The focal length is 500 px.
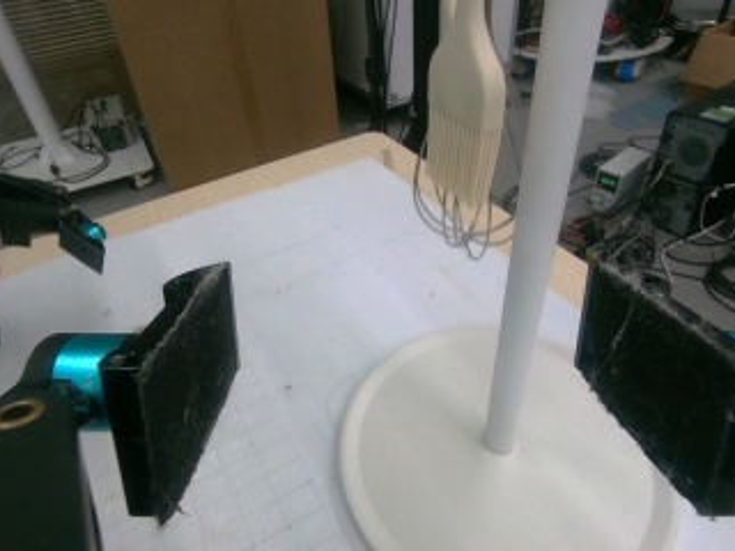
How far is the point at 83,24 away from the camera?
2.03 m

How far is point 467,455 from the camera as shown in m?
0.32

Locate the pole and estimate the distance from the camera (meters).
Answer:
(538, 230), 0.208 meters

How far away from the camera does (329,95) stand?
2024 mm

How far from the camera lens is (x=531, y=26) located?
8.716ft

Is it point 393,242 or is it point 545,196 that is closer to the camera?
point 545,196

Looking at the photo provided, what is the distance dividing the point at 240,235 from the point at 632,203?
1.44 metres

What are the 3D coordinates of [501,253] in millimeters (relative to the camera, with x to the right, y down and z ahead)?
(132, -22, 495)

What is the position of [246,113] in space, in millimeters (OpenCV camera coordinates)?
(-461, -620, 1895)

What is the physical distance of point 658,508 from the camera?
0.28m

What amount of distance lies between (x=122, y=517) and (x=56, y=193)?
0.742 feet

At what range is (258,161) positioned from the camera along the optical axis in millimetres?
2016

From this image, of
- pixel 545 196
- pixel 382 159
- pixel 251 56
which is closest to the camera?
pixel 545 196

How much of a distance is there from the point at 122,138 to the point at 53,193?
6.311ft

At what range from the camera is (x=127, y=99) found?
2.27 meters

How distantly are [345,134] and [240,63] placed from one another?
23.25 inches

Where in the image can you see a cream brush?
(467, 95)

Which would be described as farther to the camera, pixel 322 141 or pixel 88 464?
pixel 322 141

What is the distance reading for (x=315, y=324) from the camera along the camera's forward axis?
1.432 feet
